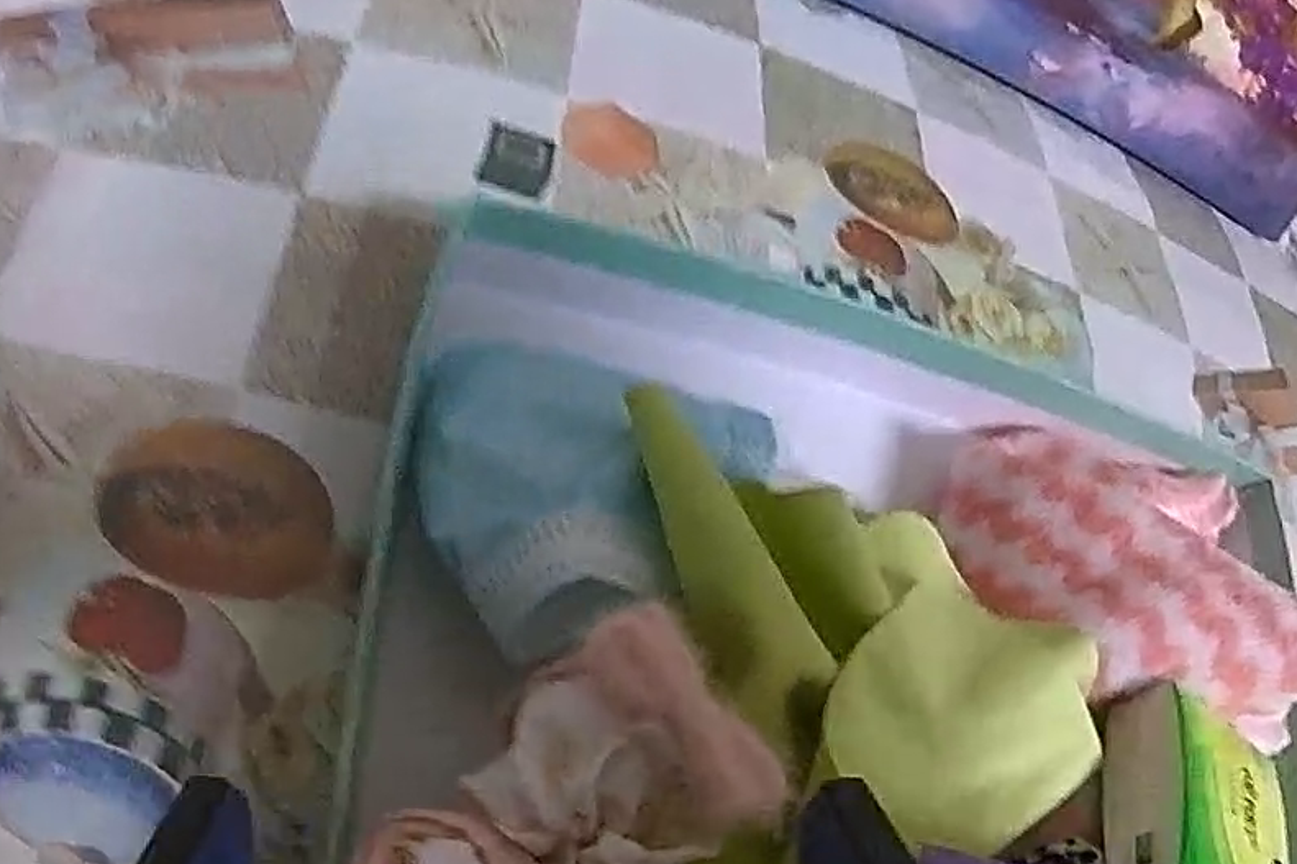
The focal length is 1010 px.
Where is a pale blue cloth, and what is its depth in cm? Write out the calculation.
Pixel: (527, 471)
Edge pixels: (420, 518), (645, 481)
Apparent span = sqrt((645 - 420)^2 + (518 - 481)^2) = 228 px
Actual span: about 4.5 cm
Depth = focal length * actual span / apparent span = 1010 * 4.5 / 228 = 19.9 cm
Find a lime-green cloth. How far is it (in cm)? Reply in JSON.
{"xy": [837, 627], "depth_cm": 18.2}
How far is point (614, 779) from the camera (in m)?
0.155
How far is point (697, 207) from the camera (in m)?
0.281
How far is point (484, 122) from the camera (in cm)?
27.1
